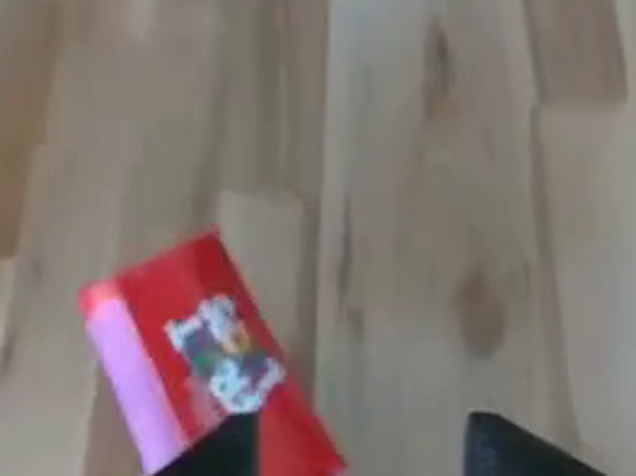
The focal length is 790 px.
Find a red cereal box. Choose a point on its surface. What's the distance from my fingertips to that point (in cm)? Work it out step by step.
Where the fingertips would meet: at (375, 452), depth ≈ 11.0 cm
Red cereal box: at (192, 358), depth ≈ 18.3 cm
Forward = object depth - fingertip depth = 18.3 - 11.0 = 7.3 cm
Right of the fingertips ≈ -3.6 cm
Down from the fingertips ≈ -0.9 cm
Straight-line distance = sqrt(forward^2 + right^2 + down^2) = sqrt(7.3^2 + (-3.6)^2 + (-0.9)^2) = 8.2 cm
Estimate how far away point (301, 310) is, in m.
0.317
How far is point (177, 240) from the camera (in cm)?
33.4
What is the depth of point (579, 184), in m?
0.325
